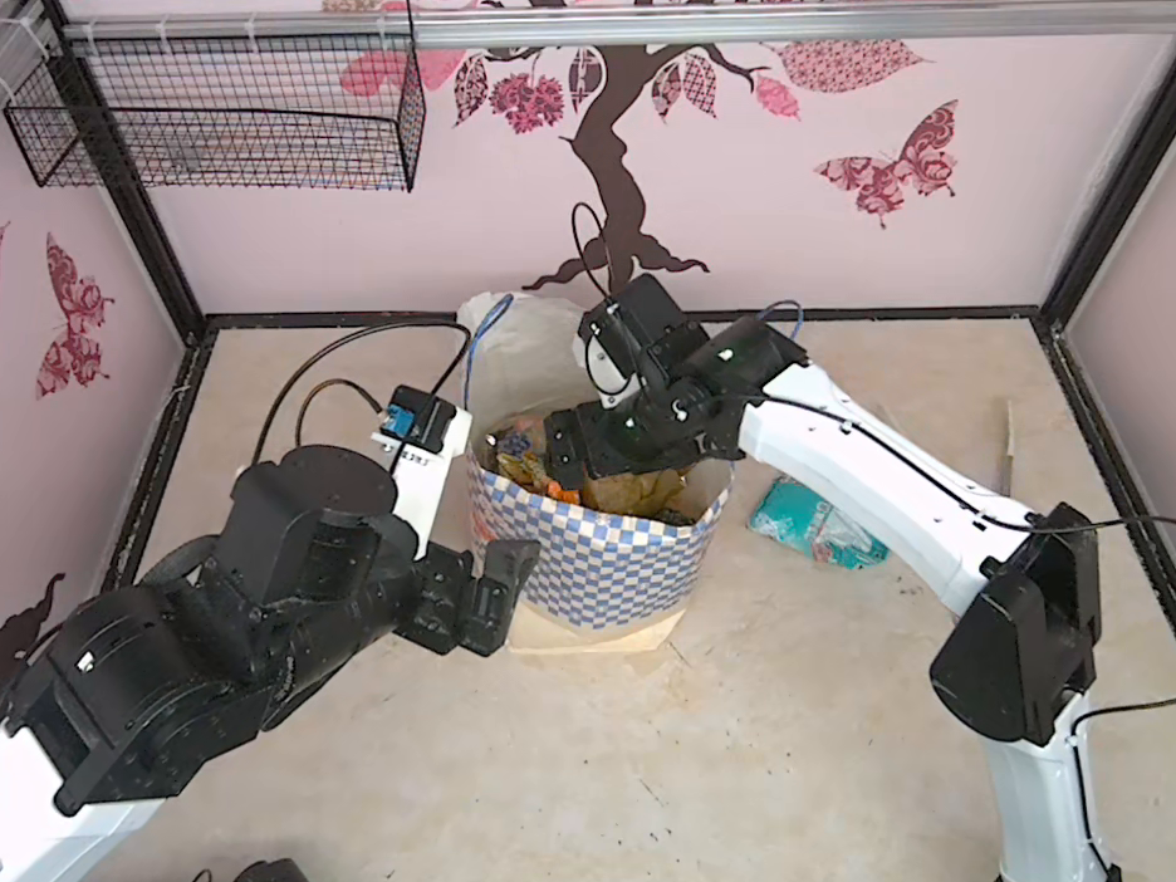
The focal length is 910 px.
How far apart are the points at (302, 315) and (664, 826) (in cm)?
79.8
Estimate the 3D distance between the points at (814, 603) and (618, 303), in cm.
46.0
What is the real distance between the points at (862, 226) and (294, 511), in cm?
96.6
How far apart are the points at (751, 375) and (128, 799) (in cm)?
41.7
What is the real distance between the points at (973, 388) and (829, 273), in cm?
23.9
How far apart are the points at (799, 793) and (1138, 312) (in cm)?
76.7
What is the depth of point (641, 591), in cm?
82.0
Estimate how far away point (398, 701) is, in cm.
91.2
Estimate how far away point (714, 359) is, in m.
0.612
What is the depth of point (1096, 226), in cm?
114.0
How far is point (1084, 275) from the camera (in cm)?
119.5
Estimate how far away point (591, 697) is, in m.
0.910
